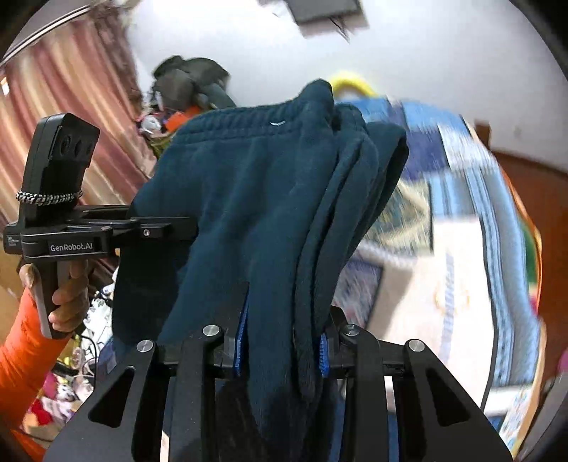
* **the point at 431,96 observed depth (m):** 0.880
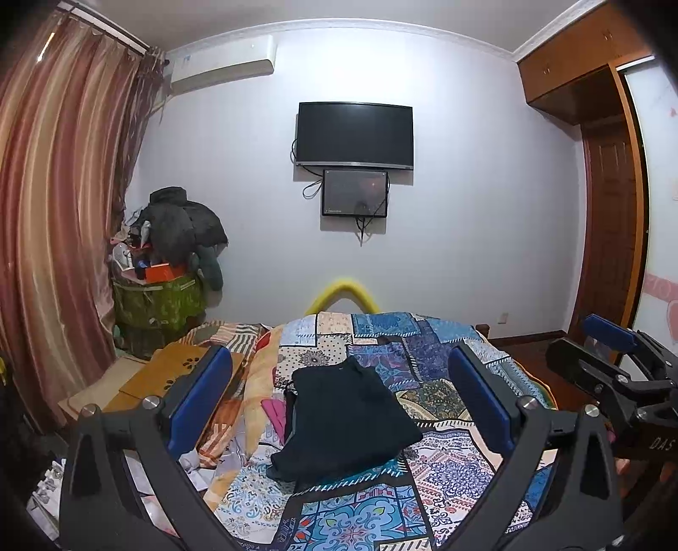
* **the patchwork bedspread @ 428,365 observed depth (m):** 0.770
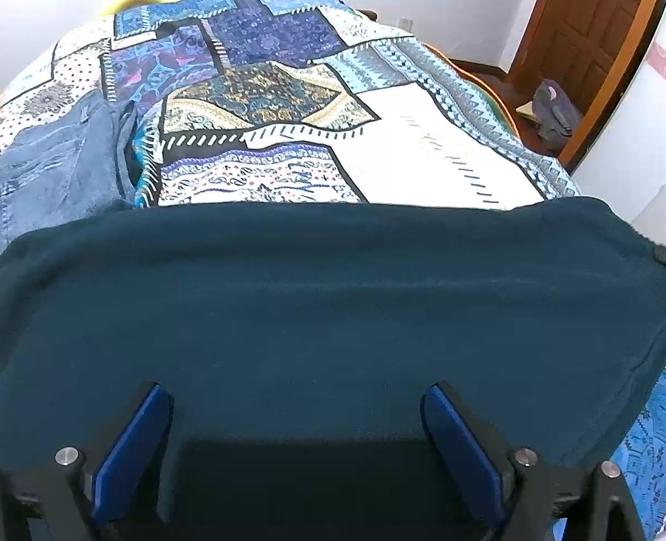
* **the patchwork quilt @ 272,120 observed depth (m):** 0.321
